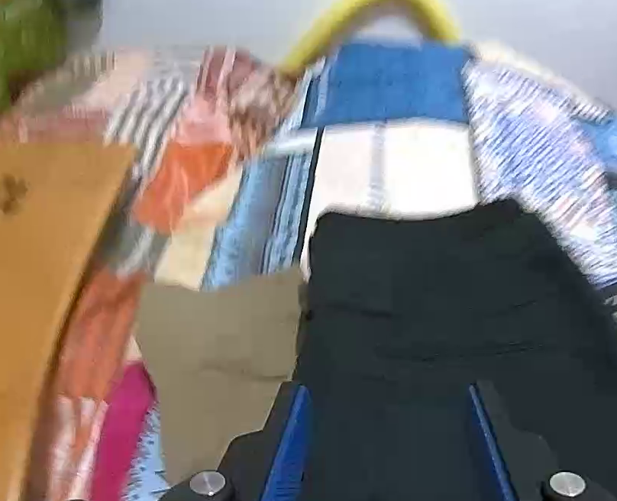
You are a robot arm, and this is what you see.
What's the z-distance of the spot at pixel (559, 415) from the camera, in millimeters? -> The spot at pixel (559, 415) sits about 230 millimeters away.
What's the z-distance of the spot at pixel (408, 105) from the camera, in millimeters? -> The spot at pixel (408, 105) sits about 520 millimeters away.
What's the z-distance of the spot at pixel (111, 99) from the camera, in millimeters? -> The spot at pixel (111, 99) sits about 699 millimeters away.
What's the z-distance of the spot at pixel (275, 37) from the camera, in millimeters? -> The spot at pixel (275, 37) sits about 1305 millimeters away.
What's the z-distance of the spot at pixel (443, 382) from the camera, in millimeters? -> The spot at pixel (443, 382) sits about 250 millimeters away.
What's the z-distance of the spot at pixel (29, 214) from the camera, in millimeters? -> The spot at pixel (29, 214) sits about 469 millimeters away.
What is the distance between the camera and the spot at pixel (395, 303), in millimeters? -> 283 millimeters.
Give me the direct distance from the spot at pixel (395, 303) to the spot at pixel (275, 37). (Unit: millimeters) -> Approximately 1234 millimeters.
